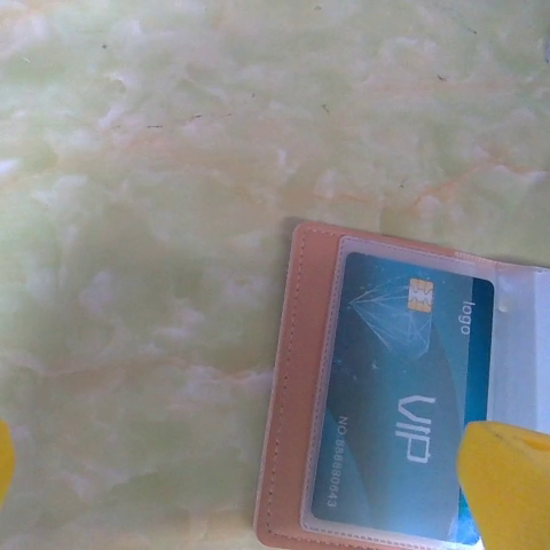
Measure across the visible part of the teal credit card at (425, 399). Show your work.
True size ≈ 5.4 cm
Opposite edges: (327, 387), (486, 408)
Apparent size = sqrt((486 - 327)^2 + (408 - 387)^2) = 160 px
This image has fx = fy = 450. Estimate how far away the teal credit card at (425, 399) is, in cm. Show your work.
Distance from the camera = focal length * true size / apparent size = 450 * 5.4 / 160 = 15.2 cm
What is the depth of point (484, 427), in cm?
8.5
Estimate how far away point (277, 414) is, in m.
0.149
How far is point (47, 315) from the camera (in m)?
0.151
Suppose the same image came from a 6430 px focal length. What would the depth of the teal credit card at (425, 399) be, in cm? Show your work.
Distance from the camera = focal length * true size / apparent size = 6430 * 5.4 / 160 = 217.0 cm
